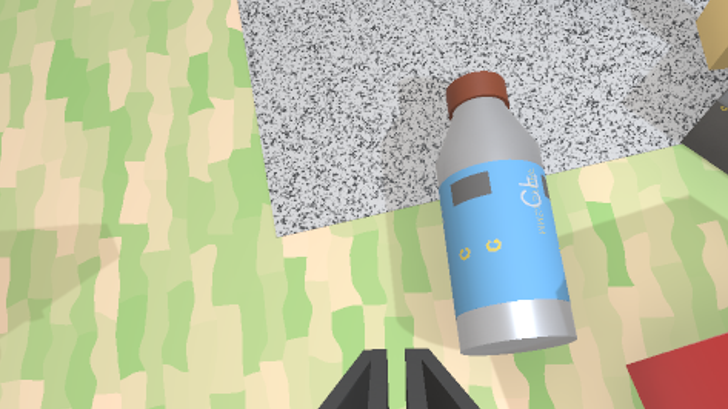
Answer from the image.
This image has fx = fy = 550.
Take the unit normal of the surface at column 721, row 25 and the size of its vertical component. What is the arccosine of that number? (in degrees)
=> 90
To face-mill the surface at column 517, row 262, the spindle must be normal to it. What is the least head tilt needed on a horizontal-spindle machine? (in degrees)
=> 87
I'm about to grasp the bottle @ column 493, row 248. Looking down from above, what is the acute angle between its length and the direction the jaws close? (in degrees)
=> 86
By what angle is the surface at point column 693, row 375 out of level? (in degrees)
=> 90
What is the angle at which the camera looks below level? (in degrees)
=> 67
